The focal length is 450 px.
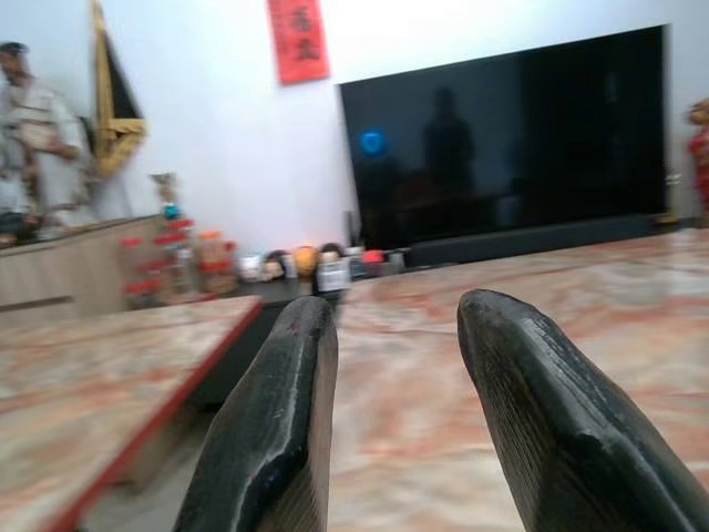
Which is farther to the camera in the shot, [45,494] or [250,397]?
[45,494]

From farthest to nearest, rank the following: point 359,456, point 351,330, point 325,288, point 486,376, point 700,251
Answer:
point 325,288 > point 700,251 > point 351,330 > point 359,456 > point 486,376

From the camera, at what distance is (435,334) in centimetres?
61.3

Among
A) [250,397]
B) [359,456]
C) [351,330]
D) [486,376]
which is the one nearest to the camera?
[250,397]

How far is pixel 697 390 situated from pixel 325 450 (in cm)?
46.6

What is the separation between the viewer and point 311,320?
83mm

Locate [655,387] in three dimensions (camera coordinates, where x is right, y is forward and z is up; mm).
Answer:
(283, 420, -117)

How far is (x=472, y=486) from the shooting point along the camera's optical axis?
328 millimetres

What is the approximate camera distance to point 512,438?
7.5 cm

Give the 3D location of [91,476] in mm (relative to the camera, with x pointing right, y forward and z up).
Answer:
(-242, 412, -197)

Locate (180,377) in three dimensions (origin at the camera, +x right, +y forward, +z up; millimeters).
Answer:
(-236, 607, -156)

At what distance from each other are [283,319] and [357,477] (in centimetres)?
31.3

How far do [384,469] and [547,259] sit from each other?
2.280ft

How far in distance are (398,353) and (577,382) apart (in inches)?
20.37

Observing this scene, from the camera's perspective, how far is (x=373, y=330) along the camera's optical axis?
66.5cm

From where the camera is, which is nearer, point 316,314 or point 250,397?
point 250,397

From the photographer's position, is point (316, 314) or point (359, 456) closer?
point (316, 314)

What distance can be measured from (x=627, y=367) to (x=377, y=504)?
0.999ft

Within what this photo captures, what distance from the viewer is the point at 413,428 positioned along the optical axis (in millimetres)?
409

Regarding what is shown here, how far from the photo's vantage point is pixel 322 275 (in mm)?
1428

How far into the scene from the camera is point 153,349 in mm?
766

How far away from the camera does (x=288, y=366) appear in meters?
0.069

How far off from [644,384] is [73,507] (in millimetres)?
523
